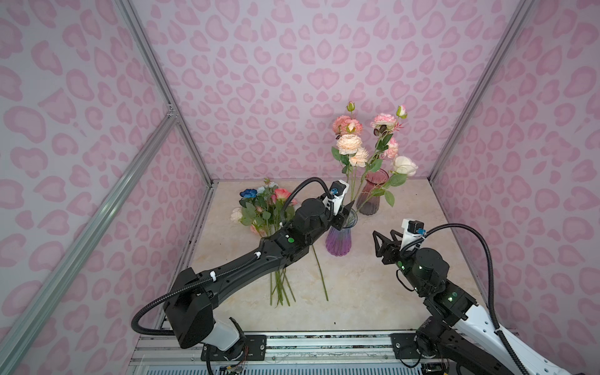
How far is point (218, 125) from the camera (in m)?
1.03
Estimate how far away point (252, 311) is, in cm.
83.4
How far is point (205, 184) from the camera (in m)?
1.25
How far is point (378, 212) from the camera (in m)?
1.08
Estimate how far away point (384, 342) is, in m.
0.76
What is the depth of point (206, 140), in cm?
108.5
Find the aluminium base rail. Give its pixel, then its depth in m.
(298, 348), 0.762 m
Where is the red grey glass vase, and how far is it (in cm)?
(367, 203), 104.0 cm
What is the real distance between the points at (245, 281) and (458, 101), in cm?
103.9
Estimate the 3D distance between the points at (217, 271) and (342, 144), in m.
0.47
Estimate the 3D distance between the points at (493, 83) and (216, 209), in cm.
124.5
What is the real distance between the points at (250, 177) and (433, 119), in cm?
91.9
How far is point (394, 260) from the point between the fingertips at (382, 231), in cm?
10.7
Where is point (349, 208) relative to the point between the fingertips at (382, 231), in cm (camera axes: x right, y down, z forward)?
-12.1, -7.6, -8.9
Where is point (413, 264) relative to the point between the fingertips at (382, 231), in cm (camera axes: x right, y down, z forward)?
2.1, 5.6, -16.8
